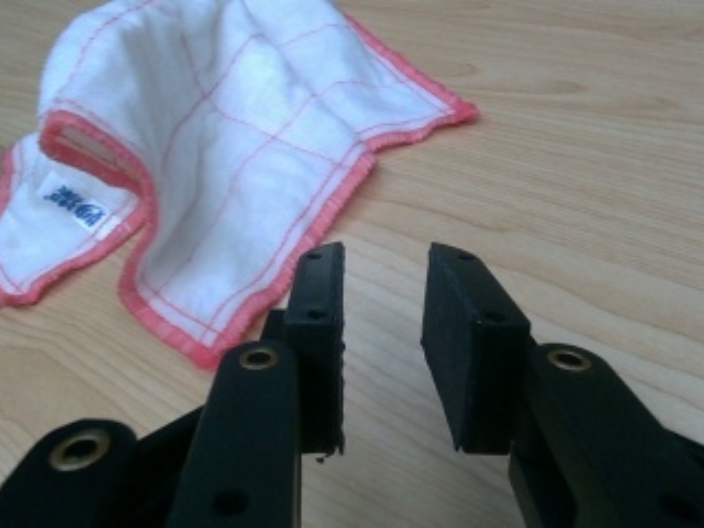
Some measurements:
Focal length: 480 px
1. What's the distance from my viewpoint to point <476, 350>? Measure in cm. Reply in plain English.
Seen from the camera, point <476, 350> lies at a depth of 7.4 centimetres.
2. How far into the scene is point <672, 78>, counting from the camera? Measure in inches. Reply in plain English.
Point <672, 78> has a depth from the camera of 8.5 inches.
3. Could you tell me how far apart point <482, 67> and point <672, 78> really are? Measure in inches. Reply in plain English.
A straight line from point <482, 67> to point <672, 78> would be 3.2 inches long.
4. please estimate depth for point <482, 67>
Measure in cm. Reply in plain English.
Point <482, 67> appears at a camera distance of 23.9 centimetres.
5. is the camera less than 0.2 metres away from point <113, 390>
Yes
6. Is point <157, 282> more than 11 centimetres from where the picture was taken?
Yes
